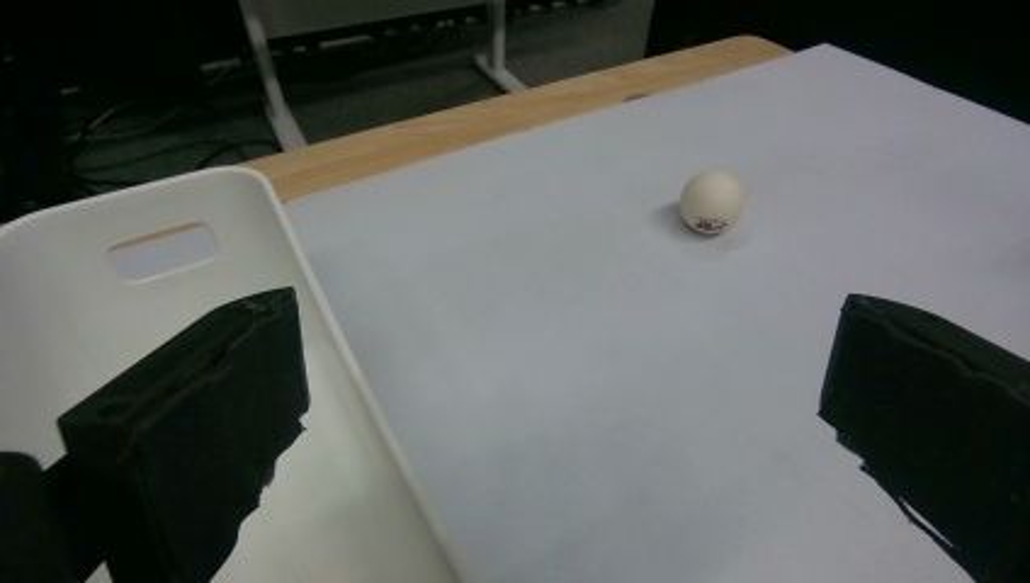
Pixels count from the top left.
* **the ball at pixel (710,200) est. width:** 3.8cm
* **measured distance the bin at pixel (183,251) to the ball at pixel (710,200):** 32.7cm
